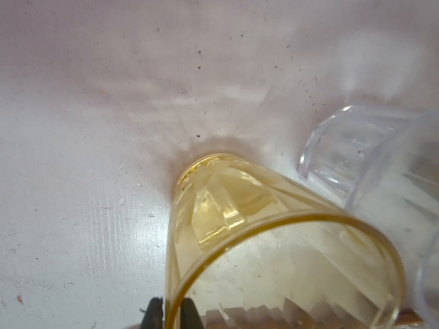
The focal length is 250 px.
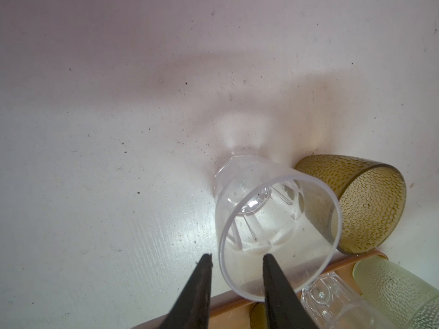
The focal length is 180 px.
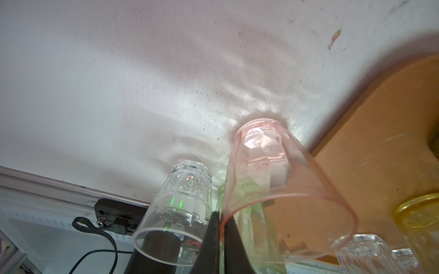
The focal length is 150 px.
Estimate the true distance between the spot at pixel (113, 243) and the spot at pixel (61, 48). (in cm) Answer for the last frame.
28.9 centimetres
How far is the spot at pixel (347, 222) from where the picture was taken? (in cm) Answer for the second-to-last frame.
16.9 centimetres
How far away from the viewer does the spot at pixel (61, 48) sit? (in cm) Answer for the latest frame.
11.4 centimetres
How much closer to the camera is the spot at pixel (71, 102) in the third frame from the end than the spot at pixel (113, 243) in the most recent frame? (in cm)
14.0 centimetres
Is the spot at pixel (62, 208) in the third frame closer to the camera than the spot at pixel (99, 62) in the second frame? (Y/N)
N
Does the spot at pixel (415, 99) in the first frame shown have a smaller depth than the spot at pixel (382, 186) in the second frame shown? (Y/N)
N
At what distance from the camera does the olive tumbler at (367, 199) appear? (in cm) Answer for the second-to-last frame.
16.7 centimetres
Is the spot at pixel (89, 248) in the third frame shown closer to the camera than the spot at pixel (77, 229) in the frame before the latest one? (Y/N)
N
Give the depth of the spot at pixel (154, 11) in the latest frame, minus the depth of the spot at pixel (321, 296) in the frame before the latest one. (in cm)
-12.5 centimetres
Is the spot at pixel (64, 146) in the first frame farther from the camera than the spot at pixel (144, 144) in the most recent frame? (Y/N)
N
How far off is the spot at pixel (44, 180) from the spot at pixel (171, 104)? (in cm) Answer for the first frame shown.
8.9 centimetres
